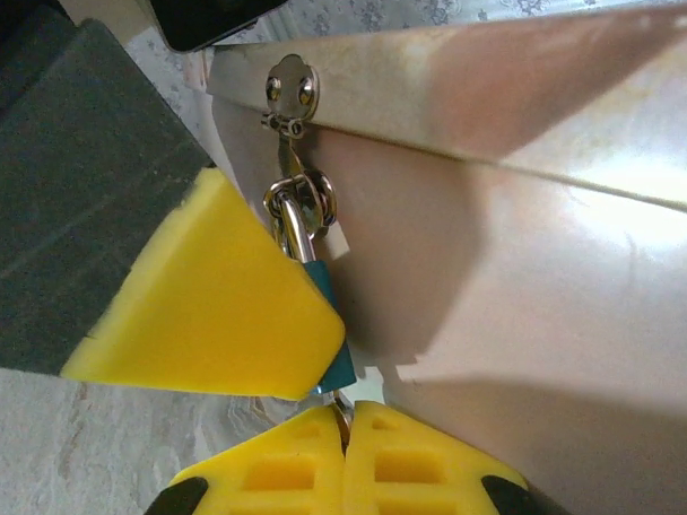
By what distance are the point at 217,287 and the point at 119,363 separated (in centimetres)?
1.7

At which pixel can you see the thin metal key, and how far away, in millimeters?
(345, 416), 84 millimeters

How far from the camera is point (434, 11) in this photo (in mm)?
543

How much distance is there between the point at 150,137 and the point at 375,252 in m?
0.042

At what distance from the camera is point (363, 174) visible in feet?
0.256

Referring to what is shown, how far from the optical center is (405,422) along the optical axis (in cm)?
8.0

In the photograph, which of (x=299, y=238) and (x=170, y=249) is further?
(x=299, y=238)

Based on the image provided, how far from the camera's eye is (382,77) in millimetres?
66

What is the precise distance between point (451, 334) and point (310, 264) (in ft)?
0.110

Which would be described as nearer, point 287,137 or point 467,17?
point 287,137

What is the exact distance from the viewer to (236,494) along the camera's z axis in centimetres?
6.0

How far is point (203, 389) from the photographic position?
6.8 cm

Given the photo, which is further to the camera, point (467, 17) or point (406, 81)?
point (467, 17)

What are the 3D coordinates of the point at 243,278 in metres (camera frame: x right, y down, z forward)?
(-0.015, 0.003, 0.068)

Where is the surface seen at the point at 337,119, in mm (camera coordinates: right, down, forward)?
(-1, -24, 76)

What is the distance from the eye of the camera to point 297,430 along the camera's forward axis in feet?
0.258

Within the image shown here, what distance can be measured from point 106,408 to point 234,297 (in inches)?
9.47

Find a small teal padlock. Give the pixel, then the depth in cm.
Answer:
(339, 374), 8.7 cm

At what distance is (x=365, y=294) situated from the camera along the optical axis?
0.289 feet
